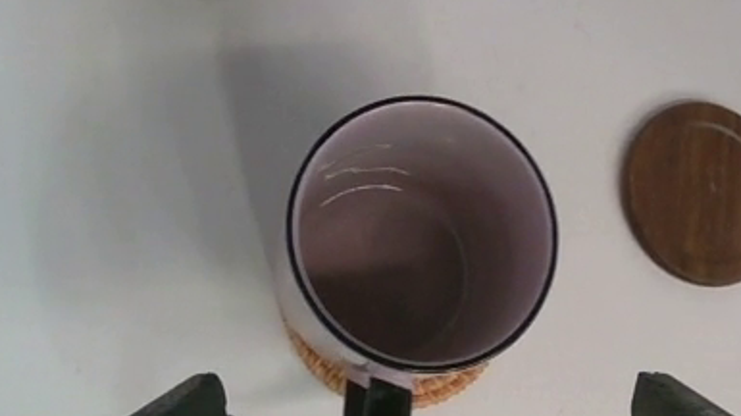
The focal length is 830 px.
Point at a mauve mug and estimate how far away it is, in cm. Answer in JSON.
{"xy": [414, 280], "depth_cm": 34.7}
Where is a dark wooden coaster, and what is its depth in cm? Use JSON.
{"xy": [703, 180], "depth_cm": 39.7}
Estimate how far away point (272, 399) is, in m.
0.333
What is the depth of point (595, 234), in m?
0.382
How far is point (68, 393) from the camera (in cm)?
31.3
